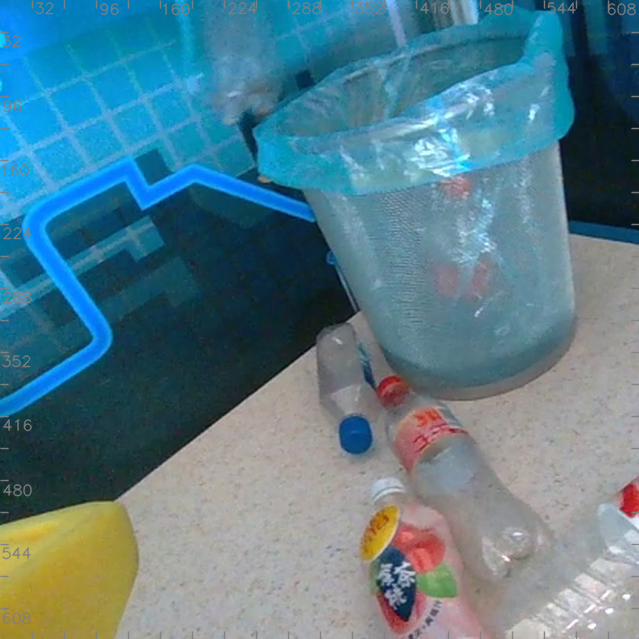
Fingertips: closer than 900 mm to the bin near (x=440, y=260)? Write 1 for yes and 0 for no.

1

